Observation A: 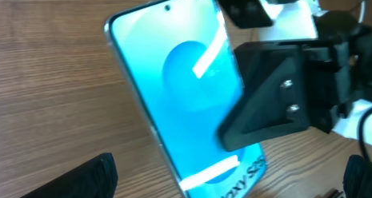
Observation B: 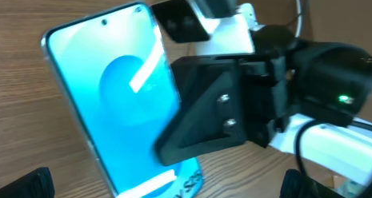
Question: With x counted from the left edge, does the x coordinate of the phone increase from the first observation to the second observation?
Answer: no

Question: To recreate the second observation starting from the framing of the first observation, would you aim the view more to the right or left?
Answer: right

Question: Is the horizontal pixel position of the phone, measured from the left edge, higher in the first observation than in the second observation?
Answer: yes

